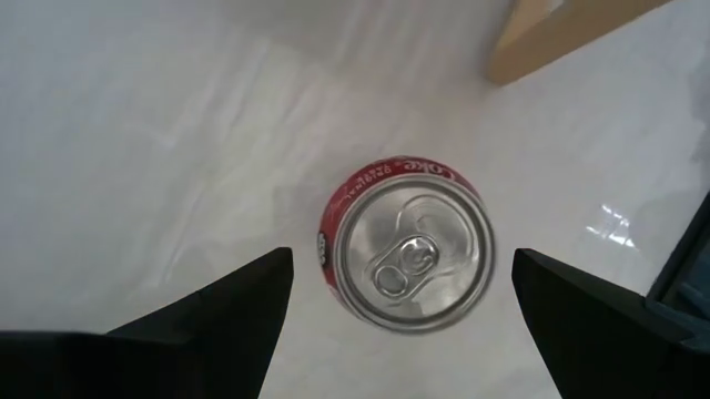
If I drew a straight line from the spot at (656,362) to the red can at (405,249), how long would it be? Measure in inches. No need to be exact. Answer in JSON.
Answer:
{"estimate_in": 3}
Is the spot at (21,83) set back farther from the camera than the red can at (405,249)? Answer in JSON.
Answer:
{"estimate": true}
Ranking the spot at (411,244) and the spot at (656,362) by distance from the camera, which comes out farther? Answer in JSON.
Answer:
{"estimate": "spot at (411,244)"}
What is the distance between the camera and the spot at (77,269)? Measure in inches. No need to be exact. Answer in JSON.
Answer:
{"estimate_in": 9}
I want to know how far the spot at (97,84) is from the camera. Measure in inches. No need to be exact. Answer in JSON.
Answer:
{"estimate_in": 9}
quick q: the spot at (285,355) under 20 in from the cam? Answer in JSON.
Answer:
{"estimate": true}
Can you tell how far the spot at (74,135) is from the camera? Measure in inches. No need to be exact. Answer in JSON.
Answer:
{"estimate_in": 9}
